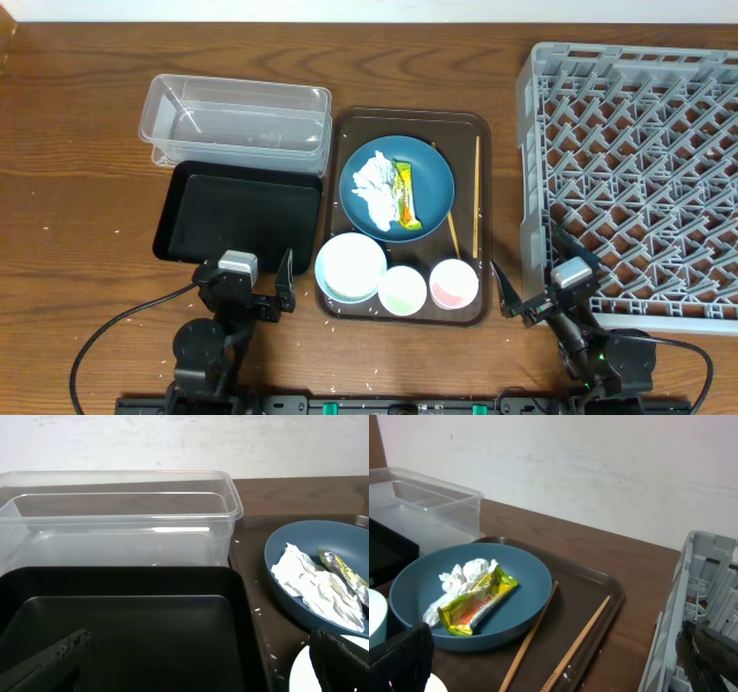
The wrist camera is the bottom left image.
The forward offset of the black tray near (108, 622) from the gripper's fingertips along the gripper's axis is 0.141 m.
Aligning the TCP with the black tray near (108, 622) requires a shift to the left.
